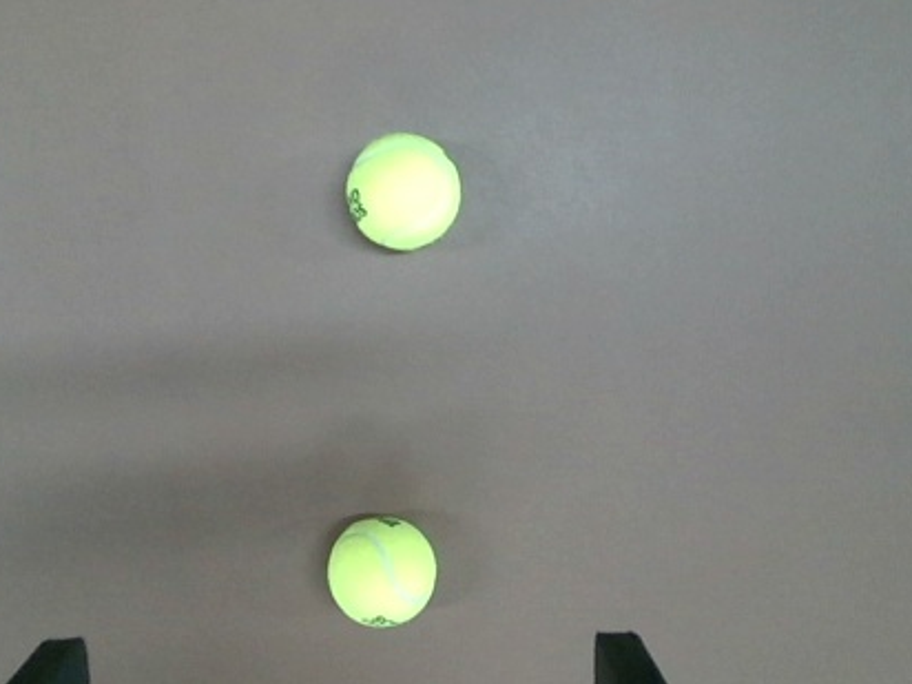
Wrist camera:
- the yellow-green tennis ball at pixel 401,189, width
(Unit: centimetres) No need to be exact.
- It measures about 7 cm.
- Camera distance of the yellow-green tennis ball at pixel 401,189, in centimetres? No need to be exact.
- About 48 cm.
